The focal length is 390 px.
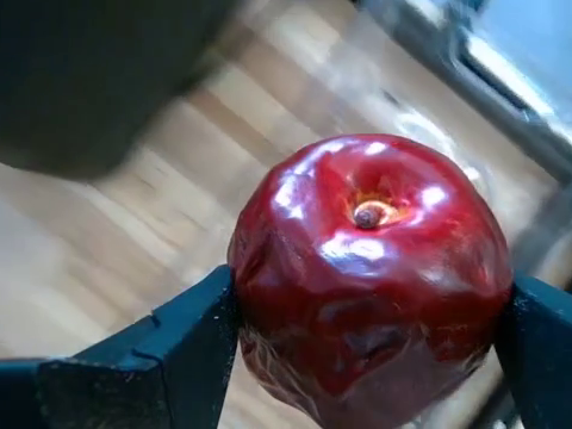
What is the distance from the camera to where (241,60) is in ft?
0.956

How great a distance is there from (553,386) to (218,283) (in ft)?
0.240

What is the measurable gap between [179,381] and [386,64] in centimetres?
28.1

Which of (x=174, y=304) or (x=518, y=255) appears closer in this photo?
(x=174, y=304)

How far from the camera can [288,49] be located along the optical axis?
29.2cm

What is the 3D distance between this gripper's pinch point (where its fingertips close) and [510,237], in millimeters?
243

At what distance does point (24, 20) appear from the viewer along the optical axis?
0.490ft

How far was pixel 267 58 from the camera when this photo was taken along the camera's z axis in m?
0.292

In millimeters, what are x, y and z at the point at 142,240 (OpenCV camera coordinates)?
(-104, 19, 292)

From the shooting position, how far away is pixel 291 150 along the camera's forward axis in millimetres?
291

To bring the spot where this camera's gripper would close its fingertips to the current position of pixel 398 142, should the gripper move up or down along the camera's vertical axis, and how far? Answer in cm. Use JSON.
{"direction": "up", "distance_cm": 3.7}

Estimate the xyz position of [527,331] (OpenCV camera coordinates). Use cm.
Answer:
(5.0, 2.4, 7.5)

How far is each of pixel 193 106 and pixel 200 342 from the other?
0.794 ft

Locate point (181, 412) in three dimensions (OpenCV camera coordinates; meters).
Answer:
(-0.019, 0.036, 0.072)

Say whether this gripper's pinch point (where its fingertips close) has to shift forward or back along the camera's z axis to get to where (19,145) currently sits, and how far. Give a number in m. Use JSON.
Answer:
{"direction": "forward", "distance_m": 0.087}

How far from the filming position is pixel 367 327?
0.249ft

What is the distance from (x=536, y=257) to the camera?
0.276 m

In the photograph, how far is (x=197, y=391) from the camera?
7.8 cm

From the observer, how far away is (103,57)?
0.644 feet

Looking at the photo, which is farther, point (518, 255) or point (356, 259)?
point (518, 255)

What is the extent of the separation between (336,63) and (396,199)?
0.770 ft

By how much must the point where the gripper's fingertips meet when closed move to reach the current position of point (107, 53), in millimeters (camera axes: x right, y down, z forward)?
(-108, -98, 89)

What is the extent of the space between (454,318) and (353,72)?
25.3 cm

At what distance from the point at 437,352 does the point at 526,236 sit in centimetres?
26.1

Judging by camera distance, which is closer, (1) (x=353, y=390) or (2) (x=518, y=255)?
(1) (x=353, y=390)
